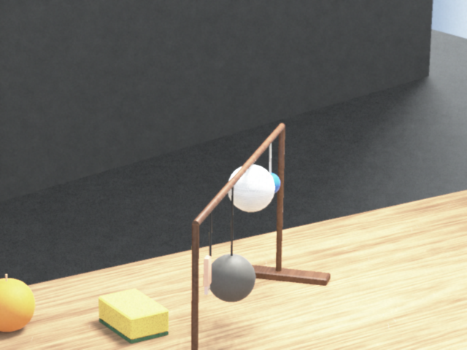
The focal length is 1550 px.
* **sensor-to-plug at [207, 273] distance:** 1.99 m
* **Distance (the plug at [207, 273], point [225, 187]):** 0.13 m
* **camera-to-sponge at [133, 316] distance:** 2.17 m
